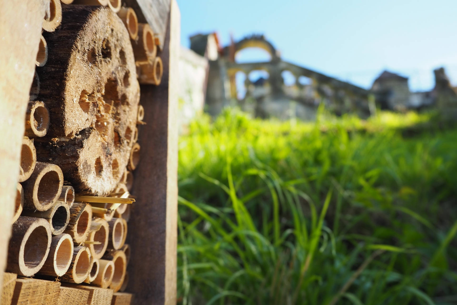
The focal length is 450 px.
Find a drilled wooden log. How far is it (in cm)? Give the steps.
Pixel: (90, 98)
Edge pixels: (88, 193), (90, 6)
Size in pixels = √((90 - 88)² + (193 - 6)²) = 187 px
True size ≈ 9.9 cm
Depth = focal length × true size / size in pixels = 450 × 9.9 / 187 = 23.8 cm
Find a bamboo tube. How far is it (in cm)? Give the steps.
Pixel: (28, 246)
Edge pixels: (20, 275), (36, 218)
Size in pixels = √((36 - 20)² + (275 - 218)²) = 59 px
True size ≈ 2.6 cm
Depth = focal length × true size / size in pixels = 450 × 2.6 / 59 = 19.8 cm
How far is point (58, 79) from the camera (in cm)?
21.4
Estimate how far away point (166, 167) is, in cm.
30.2
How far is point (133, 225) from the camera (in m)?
0.300
